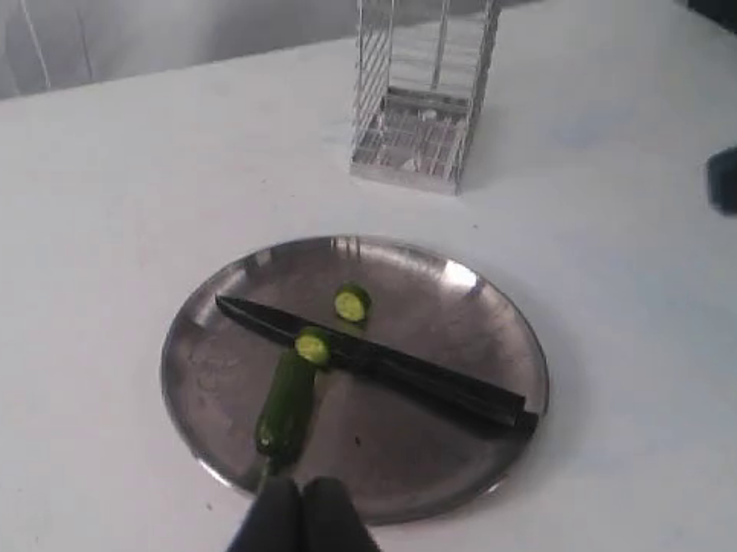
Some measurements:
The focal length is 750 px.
The real-world width of the vegetable is close to 3.2 cm.
